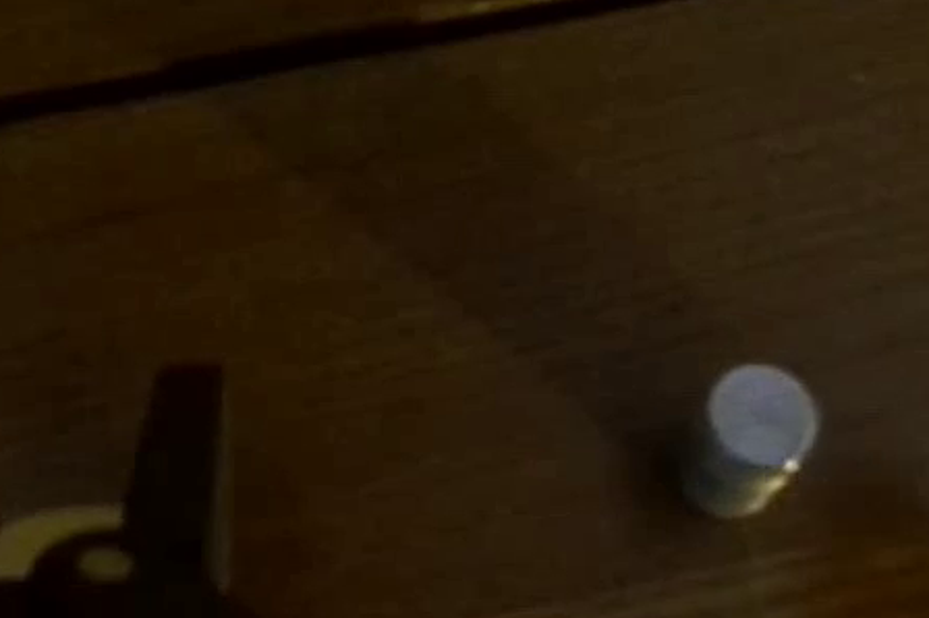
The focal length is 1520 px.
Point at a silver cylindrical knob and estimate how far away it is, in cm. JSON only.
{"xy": [757, 426], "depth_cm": 15.3}
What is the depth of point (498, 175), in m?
0.182
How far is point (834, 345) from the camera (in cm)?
17.3
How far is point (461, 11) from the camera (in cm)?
19.2
